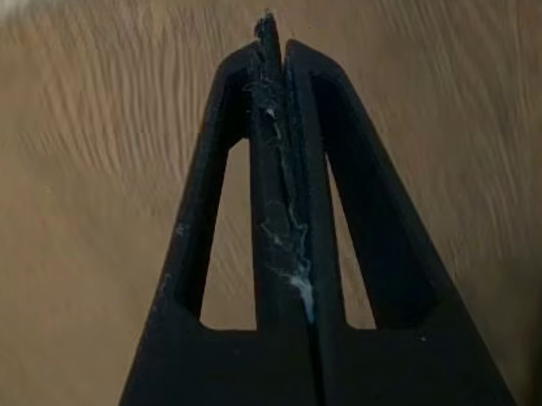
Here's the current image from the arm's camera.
| pixel column 93, row 72 depth (from camera) | 42.1 cm |
| pixel column 401, row 17 z-depth | 41.4 cm |
| pixel column 401, row 17 → pixel column 42, row 172 length | 21.5 cm |
| pixel column 42, row 172 observed depth | 47.1 cm |
